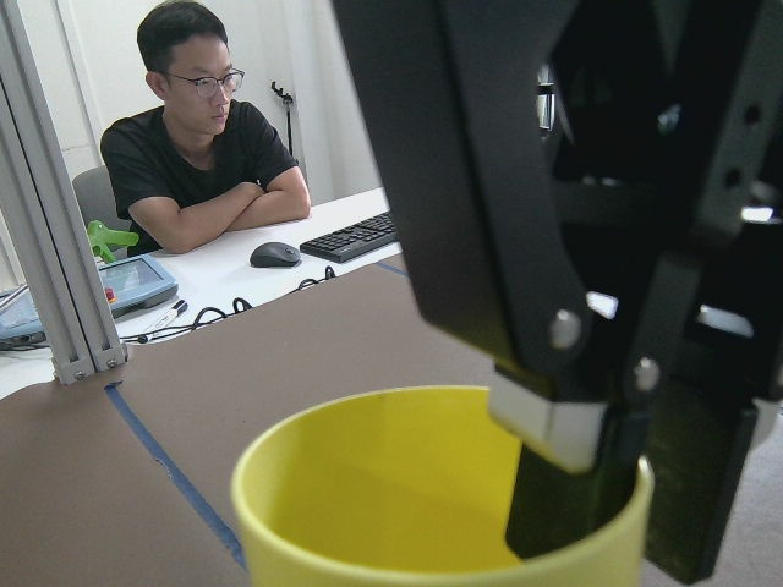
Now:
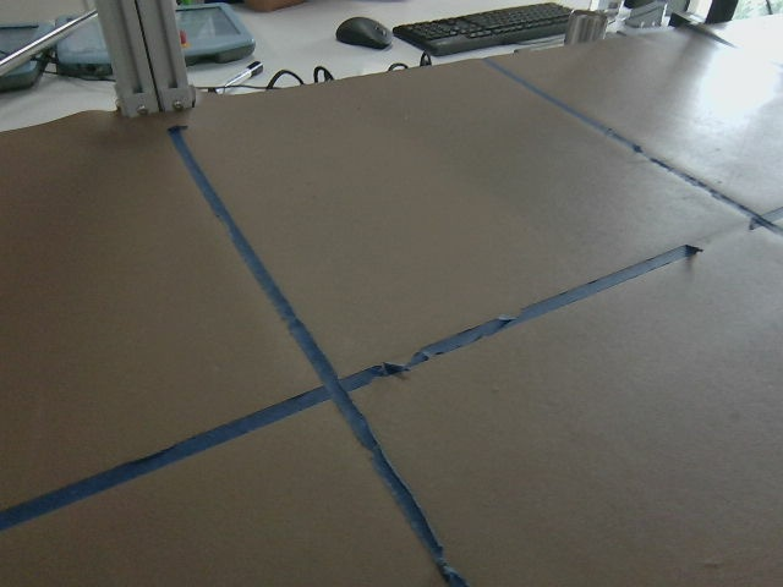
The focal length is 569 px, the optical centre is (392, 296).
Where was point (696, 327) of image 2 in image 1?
hidden
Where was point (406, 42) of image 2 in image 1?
[313, 255]
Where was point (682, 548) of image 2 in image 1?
out of view
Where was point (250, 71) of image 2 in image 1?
[176, 311]
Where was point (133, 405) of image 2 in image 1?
out of view
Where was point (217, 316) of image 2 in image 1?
[166, 559]
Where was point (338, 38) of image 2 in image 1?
[252, 264]
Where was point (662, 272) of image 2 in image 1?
hidden
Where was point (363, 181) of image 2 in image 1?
[287, 396]
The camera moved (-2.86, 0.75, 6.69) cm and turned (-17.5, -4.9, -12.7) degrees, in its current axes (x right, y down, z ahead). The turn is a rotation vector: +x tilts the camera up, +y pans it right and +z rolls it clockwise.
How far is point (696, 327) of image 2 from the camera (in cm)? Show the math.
In image 1: hidden, so can't triangulate
Estimated depth ≈ 36.9 cm
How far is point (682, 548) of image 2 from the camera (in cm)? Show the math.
In image 1: out of view, so can't triangulate
Estimated depth ≈ 25.8 cm
